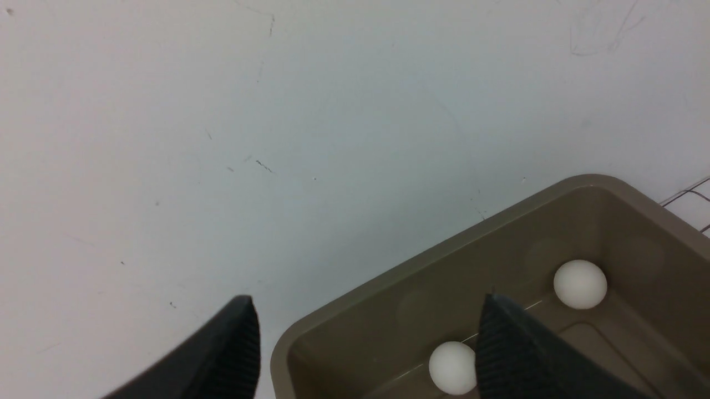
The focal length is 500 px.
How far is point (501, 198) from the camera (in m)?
0.39
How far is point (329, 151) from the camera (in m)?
0.31
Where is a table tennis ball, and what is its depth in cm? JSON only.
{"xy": [580, 279], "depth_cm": 41.4}
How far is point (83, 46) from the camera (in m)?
0.24
